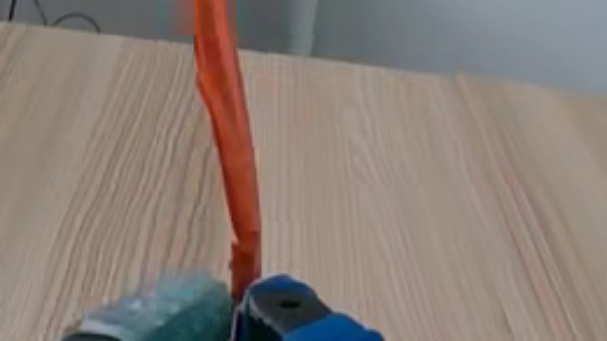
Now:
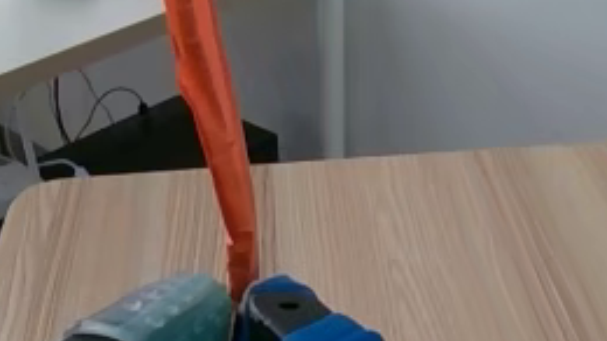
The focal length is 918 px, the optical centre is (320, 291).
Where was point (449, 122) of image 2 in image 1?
hidden
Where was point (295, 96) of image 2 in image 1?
hidden
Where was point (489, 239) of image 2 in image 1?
[458, 147]
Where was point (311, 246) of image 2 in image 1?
[268, 122]
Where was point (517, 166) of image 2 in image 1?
[493, 96]
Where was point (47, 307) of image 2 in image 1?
out of view
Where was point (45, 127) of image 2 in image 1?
out of view
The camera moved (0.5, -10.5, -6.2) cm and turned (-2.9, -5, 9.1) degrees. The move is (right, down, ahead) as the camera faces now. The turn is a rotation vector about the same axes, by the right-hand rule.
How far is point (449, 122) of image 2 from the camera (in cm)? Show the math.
In image 1: hidden, so can't triangulate
Estimated depth ~ 122.8 cm
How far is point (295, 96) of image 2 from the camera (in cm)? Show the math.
In image 1: hidden, so can't triangulate
Estimated depth ~ 136.0 cm
